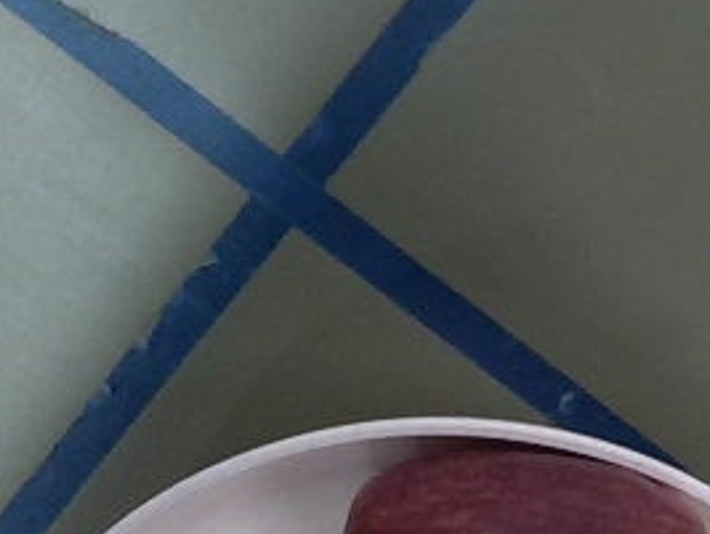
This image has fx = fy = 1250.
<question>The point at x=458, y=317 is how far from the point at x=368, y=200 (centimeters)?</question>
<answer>Roughly 3.0 centimeters in a straight line.</answer>
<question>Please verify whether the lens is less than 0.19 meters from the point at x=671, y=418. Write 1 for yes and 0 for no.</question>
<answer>0</answer>
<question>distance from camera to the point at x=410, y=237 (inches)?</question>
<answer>9.7 inches, roughly.</answer>
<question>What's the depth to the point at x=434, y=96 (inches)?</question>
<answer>The point at x=434, y=96 sits about 9.4 inches away.</answer>
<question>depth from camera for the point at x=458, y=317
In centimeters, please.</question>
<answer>Looks like 25.0 centimeters.</answer>
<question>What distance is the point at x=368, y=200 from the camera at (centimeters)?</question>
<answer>24.7 centimeters.</answer>
